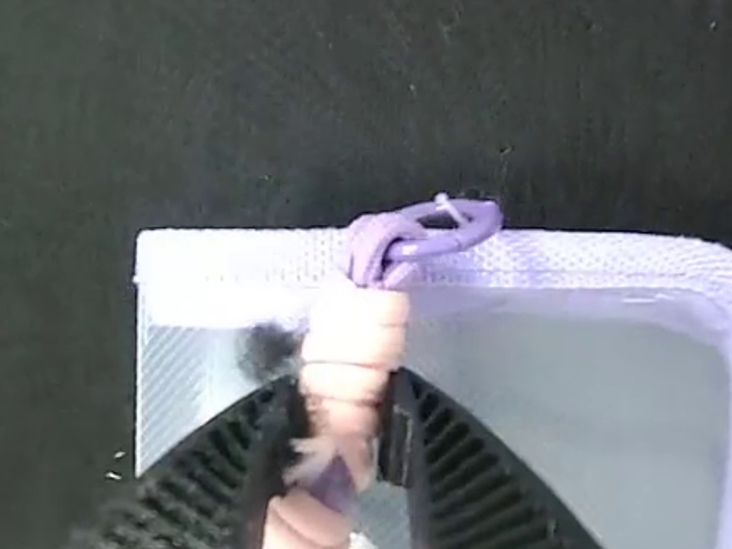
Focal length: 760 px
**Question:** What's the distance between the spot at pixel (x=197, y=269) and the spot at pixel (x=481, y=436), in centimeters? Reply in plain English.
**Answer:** Straight-line distance, the spot at pixel (x=197, y=269) to the spot at pixel (x=481, y=436): 8.1 cm.

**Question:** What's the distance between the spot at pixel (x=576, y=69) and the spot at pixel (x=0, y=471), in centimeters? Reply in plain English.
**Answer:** Straight-line distance, the spot at pixel (x=576, y=69) to the spot at pixel (x=0, y=471): 17.2 cm.

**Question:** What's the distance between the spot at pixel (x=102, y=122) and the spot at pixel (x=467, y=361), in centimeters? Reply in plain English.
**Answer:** Straight-line distance, the spot at pixel (x=102, y=122) to the spot at pixel (x=467, y=361): 11.0 cm.

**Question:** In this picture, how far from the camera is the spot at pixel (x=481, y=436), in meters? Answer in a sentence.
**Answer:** From where the picture was taken, the spot at pixel (x=481, y=436) is about 0.115 m away.

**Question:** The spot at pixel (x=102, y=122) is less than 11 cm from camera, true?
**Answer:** no

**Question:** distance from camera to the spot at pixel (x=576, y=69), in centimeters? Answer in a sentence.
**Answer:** The estimated depth of the spot at pixel (x=576, y=69) from the camera is 15.7 cm.

